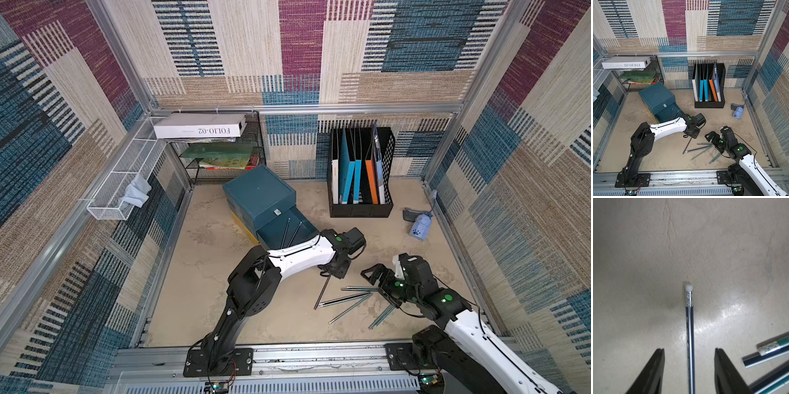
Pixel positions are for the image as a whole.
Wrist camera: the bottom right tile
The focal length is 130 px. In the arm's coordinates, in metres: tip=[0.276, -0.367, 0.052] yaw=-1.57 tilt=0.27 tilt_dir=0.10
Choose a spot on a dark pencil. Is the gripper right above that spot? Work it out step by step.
Dark pencil: pixel (690, 322)
Spot straight below the gripper: (693, 332)
Offset right in the picture ≈ -0.002 m
Offset up in the picture ≈ 0.010 m
Picture right, in the arm's axes = (cos(yaw), sin(yaw)) = (cos(-1.57), sin(-1.57)) = (0.001, -1.000)
Picture up, in the arm's axes = (-sin(yaw), cos(yaw)) = (1.000, 0.001)
Move = offset right · picture right + offset up · picture up = -0.002 · (0.001, -1.000) + 0.010 · (1.000, 0.001) = (0.010, 0.002) m
Goal = tip + move = (0.276, -0.367) + (0.010, 0.002) = (0.286, -0.365) m
Length of the move = √(0.010² + 0.002²) = 0.010 m
Lined up (within 0.02 m)? 0.010 < 0.02, so yes
